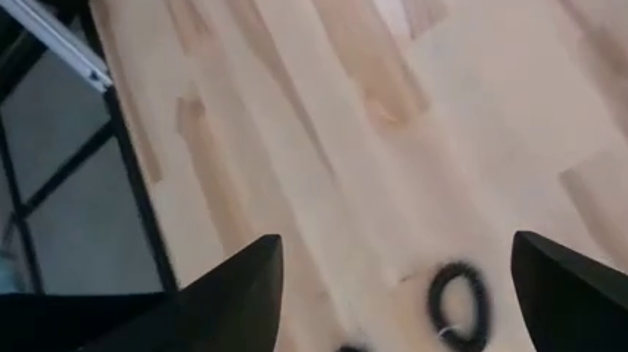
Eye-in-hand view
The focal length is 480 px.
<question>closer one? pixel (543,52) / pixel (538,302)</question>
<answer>pixel (538,302)</answer>
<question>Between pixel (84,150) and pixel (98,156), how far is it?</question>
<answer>3.8 inches</answer>
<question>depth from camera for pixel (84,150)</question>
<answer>77.6 inches</answer>
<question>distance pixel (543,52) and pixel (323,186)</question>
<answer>6.9 inches</answer>
